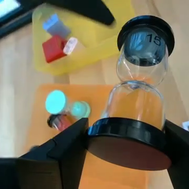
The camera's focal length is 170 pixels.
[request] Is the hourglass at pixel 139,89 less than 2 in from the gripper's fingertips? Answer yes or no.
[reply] Yes.
